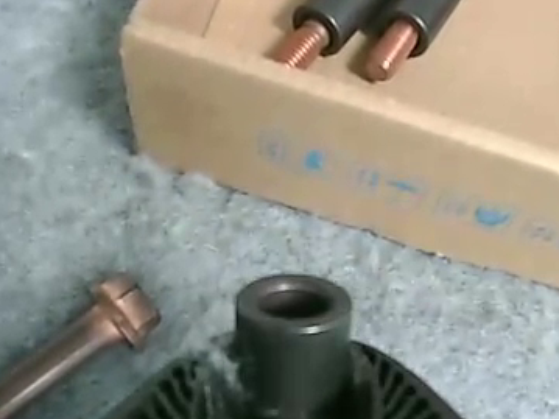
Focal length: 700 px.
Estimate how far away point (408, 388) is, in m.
0.11
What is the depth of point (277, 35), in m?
0.22
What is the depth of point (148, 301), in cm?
16.5
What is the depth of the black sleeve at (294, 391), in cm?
11.2
